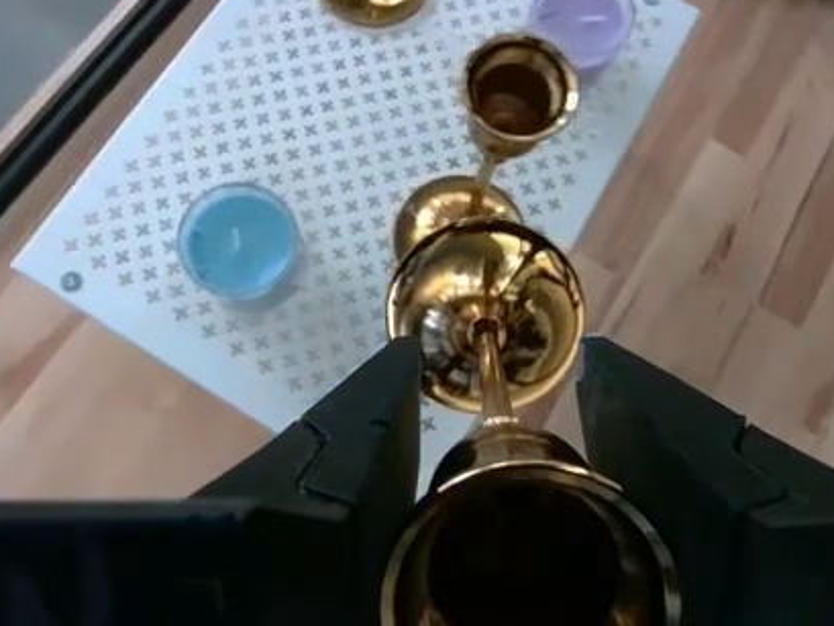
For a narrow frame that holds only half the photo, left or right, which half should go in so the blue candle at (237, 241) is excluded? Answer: right
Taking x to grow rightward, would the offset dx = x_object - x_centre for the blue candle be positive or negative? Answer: negative
